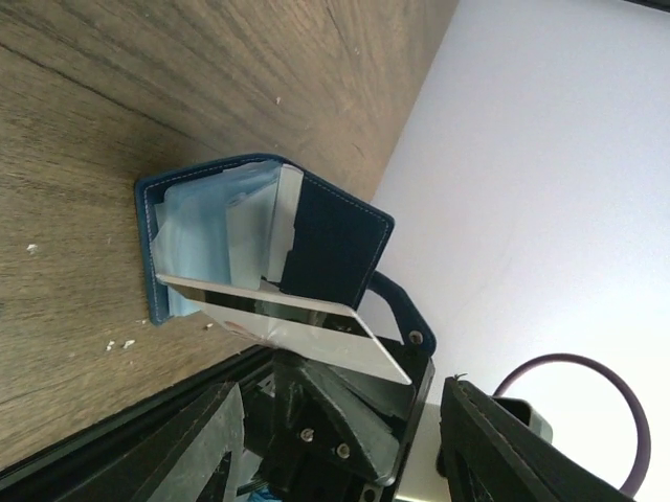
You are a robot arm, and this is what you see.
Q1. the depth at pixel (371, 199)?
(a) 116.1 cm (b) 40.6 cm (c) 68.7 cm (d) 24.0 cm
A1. c

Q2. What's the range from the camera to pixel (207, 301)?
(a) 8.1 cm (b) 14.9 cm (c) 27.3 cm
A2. b

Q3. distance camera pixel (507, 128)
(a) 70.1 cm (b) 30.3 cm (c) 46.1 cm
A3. a

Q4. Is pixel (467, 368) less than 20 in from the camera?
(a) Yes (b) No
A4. b

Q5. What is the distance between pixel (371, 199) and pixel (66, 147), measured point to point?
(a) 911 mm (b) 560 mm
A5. b

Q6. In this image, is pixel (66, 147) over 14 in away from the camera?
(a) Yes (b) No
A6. b

